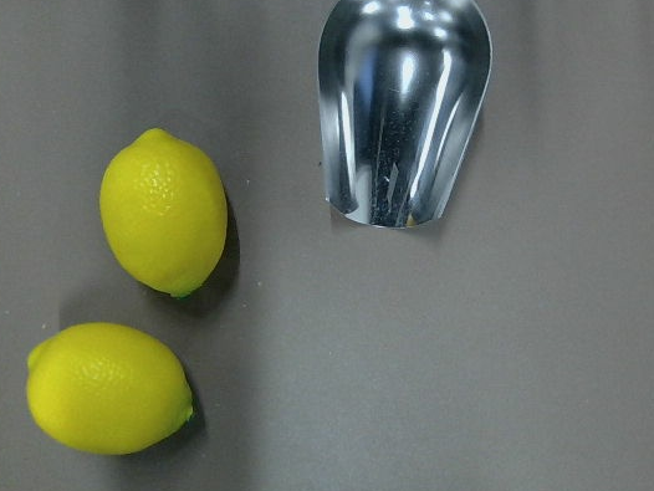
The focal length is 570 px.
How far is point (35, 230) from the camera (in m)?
0.358
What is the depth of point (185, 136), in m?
0.359
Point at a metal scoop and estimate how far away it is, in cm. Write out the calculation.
Location: (405, 51)
Opposite edges: (318, 64), (490, 64)
Apparent size = 490 - 318 = 172 px
Real size: about 9.7 cm
Distance from the camera = focal length * real size / apparent size = 570 * 9.7 / 172 = 32.1 cm
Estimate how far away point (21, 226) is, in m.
0.357
